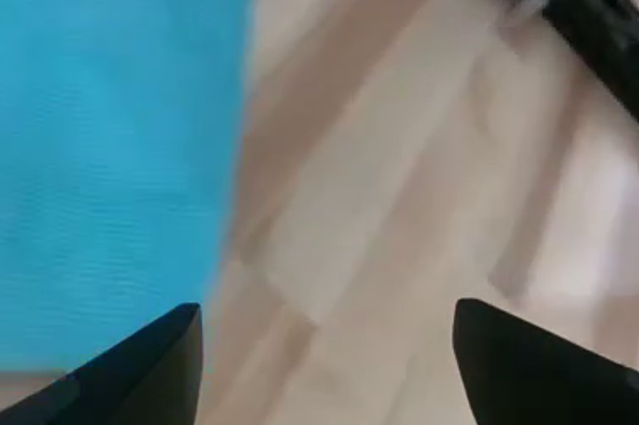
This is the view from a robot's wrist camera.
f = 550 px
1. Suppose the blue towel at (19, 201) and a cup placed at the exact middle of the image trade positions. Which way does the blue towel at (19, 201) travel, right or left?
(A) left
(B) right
(B) right
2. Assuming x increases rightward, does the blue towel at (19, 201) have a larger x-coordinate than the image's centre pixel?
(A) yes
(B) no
(B) no
